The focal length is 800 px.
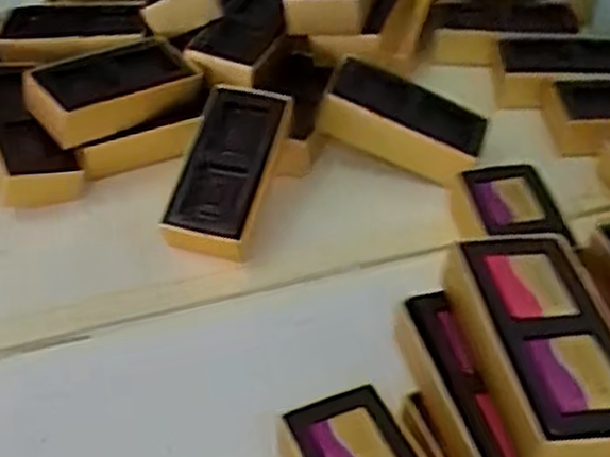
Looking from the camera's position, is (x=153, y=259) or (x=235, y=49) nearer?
(x=153, y=259)

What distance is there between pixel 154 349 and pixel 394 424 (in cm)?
15.7

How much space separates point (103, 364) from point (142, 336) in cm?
3.0

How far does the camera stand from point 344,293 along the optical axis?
50.5cm

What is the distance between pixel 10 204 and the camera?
1.813 ft

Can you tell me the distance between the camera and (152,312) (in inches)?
19.29

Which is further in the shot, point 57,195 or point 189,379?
point 57,195

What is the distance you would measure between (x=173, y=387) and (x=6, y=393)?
97 mm

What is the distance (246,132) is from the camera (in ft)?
1.780

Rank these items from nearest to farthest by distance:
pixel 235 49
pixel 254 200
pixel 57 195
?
pixel 254 200
pixel 57 195
pixel 235 49

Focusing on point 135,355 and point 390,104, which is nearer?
point 135,355

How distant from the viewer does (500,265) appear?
15.39 inches

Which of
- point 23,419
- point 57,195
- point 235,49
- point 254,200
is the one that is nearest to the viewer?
point 23,419

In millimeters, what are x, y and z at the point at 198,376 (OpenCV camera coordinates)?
(-63, 87, 463)

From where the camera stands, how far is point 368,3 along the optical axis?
60.6cm

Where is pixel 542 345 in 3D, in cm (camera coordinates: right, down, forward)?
(10.3, 5.2, 35.8)

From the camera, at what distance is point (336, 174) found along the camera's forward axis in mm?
581

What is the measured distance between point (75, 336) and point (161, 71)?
0.706 feet

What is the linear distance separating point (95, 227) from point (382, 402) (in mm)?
255

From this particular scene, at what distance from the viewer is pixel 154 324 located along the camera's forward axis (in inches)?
19.18

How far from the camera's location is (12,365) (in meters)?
0.456

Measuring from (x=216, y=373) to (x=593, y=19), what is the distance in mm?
520

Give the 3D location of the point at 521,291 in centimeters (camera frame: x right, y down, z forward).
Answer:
(9.9, 3.0, 37.9)
